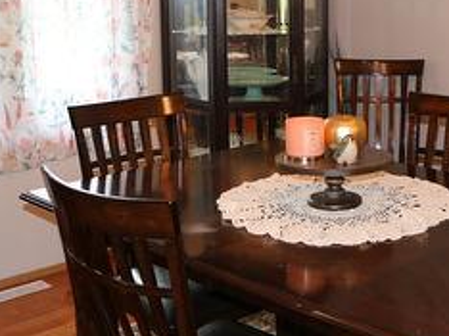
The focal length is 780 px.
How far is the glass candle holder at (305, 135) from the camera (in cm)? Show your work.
Edge pixels: (304, 115), (304, 159)
Real size ≈ 10.4 cm
Apparent size = 159 - 115 = 44 px
Depth = focal length · real size / apparent size = 780 · 10.4 / 44 = 184.4 cm
